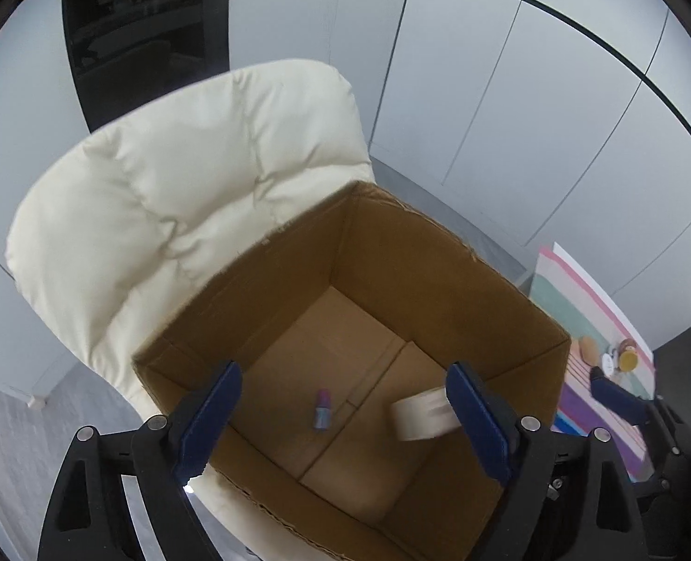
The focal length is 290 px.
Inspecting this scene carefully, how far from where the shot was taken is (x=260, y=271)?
25.2 cm

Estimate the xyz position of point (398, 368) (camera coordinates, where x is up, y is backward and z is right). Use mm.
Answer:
(-129, -401, 78)

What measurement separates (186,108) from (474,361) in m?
0.480

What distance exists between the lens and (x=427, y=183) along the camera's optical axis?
1.254 metres

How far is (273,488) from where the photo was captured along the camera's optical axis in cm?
18.4

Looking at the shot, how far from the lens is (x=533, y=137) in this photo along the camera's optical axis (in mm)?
772

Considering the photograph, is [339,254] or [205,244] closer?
[205,244]

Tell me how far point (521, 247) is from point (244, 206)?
1.170m

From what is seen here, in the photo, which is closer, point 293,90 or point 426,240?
point 426,240

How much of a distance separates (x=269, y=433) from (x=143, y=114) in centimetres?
41.4

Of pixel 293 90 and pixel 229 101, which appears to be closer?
pixel 229 101

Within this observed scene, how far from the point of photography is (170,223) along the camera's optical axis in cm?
28.4

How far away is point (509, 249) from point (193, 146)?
1.267m

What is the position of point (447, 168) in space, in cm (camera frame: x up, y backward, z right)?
(49.2, -112.6, 44.5)

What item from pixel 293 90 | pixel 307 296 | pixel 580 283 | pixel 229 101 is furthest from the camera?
pixel 580 283

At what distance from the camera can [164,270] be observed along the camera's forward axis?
11.66 inches

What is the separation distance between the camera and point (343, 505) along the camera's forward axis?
11.13 inches

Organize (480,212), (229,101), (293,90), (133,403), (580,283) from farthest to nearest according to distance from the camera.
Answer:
(480,212) > (580,283) > (293,90) > (229,101) > (133,403)

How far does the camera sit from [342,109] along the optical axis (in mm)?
353

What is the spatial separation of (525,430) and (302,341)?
0.361 m

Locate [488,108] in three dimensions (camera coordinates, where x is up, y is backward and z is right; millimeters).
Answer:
(643, -823, 530)

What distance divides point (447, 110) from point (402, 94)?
215mm

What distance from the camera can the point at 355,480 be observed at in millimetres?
305
